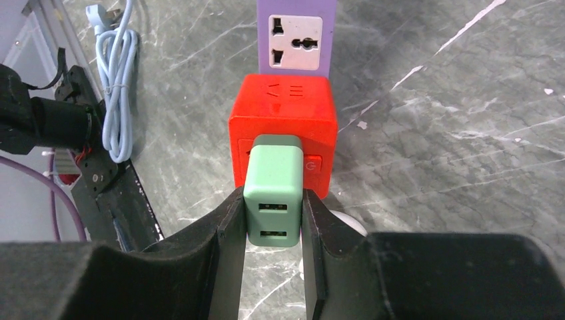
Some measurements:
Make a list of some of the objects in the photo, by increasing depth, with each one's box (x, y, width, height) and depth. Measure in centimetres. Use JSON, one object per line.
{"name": "red cube power strip", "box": [229, 75, 109, 123], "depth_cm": 16.2}
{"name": "white round object", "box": [330, 210, 38, 27], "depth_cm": 23.7}

